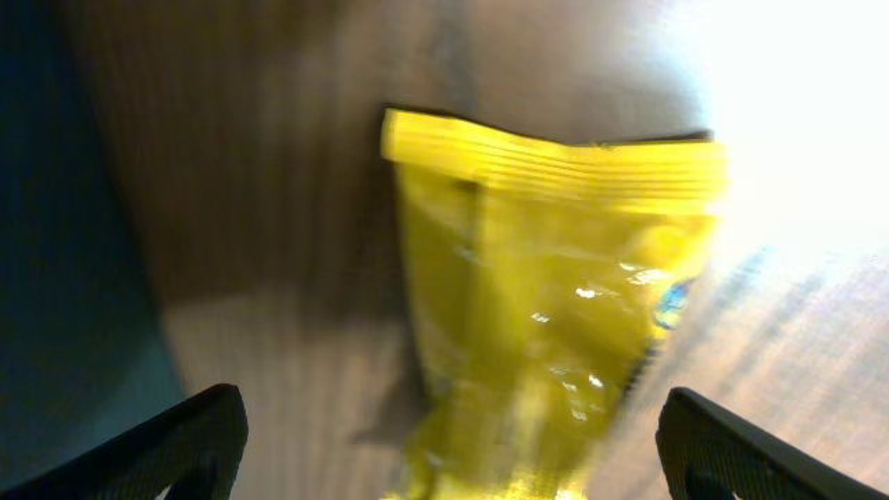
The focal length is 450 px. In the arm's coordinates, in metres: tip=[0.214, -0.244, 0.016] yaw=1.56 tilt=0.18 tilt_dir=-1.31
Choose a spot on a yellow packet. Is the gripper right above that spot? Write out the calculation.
Yellow packet: at (557, 231)
Spot straight below the gripper: (457, 352)
Gap right in the picture ≈ 0.021 m
Gap up in the picture ≈ 0.034 m
Picture right, in the arm's axes = (cos(yaw), sin(yaw)) = (cos(1.56), sin(1.56)) = (0.011, 1.000)
Picture up, in the arm's axes = (-sin(yaw), cos(yaw)) = (-1.000, 0.011)
Move = gap right × picture right + gap up × picture up = 0.021 × (0.011, 1.000) + 0.034 × (-1.000, 0.011) = (-0.034, 0.021) m
New position = tip + move = (0.214, -0.244) + (-0.034, 0.021) = (0.180, -0.223) m
Distance to move = √((-0.034)² + 0.021²) = 0.040 m
Lined up (within 0.02 m)? 0.040 ≥ 0.02, so no
